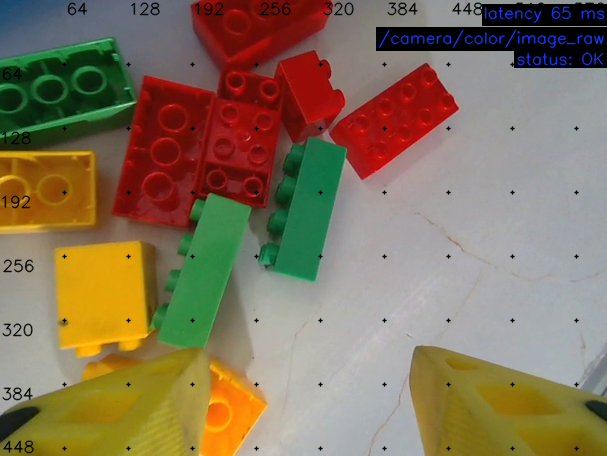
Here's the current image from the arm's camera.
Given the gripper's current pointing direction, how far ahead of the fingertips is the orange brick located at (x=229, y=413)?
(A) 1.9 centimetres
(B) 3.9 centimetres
(B) 3.9 centimetres
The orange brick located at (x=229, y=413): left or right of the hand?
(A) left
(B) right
(A) left
